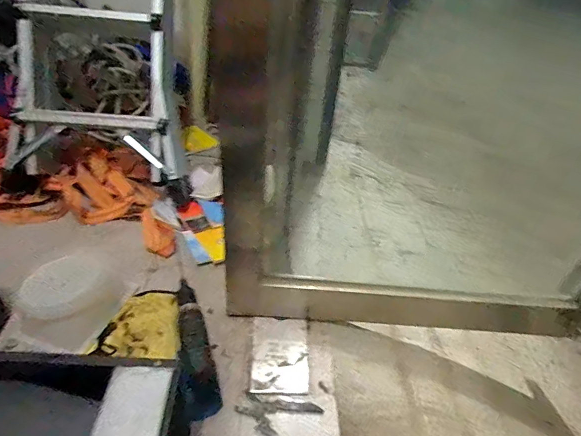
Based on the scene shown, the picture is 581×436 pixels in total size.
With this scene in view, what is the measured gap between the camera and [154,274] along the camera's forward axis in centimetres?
103.0

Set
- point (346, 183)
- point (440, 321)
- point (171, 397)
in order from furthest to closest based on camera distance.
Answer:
point (346, 183)
point (440, 321)
point (171, 397)

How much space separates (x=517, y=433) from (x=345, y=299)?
0.529m

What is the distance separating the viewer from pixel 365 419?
0.813 m

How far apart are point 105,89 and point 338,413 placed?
1.228 metres

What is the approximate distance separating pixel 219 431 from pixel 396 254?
782 millimetres

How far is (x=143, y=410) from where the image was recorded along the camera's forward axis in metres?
0.483

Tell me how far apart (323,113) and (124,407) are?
3.652ft

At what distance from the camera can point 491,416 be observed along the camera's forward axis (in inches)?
37.55

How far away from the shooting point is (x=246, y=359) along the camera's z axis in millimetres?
861

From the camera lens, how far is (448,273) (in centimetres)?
128.9

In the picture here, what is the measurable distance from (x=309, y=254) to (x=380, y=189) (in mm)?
636

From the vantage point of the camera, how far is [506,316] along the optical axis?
1124mm

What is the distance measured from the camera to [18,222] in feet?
3.613

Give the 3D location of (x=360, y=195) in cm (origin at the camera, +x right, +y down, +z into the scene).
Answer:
(26.9, -8.6, 148.2)

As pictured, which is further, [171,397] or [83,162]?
[83,162]

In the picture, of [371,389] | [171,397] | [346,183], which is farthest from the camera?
[346,183]

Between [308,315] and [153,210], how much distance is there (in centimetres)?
56.7

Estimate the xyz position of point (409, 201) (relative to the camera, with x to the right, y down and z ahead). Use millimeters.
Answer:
(505, -68, 1638)

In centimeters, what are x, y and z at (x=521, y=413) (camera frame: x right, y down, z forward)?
(61.5, 51.8, 102.3)

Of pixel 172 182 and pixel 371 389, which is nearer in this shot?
pixel 371 389

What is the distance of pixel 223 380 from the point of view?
0.818 metres

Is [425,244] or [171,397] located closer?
[171,397]
